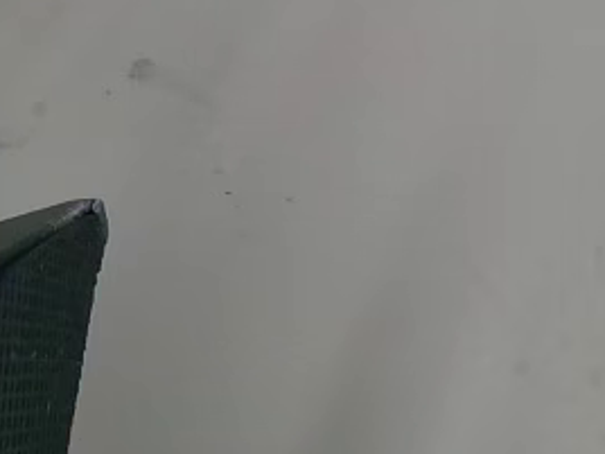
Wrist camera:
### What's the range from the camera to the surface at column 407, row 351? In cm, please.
23.7 centimetres from the camera.

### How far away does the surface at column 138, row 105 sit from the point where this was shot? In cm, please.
Maybe 26.4 centimetres.

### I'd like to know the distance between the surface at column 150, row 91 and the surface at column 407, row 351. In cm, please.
Straight line: 10.7 centimetres.

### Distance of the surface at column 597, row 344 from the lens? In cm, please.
Roughly 24.4 centimetres.

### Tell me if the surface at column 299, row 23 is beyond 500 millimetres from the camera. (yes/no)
no

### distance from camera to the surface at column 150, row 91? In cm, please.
It's 26.7 centimetres away.

